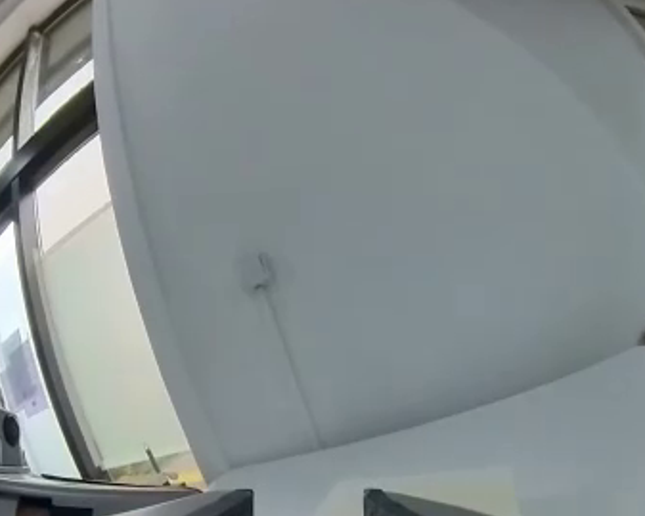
[request] Find which of point x=232, y=216 and point x=115, y=348 lies farther from the camera.
[reply] point x=115, y=348
[request] Find the real distance, not the image one, between point x=559, y=421 and point x=157, y=215. Give it in inches. Don't use digits.
[reply] forty-two inches
[request] What's the distance from my viewpoint to point x=157, y=215 (inches)? Don't use digits.
[reply] thirty-two inches
[request] I want to know how far point x=559, y=421 is from the camera. Give it in inches. Don't use digits.
[reply] fourteen inches
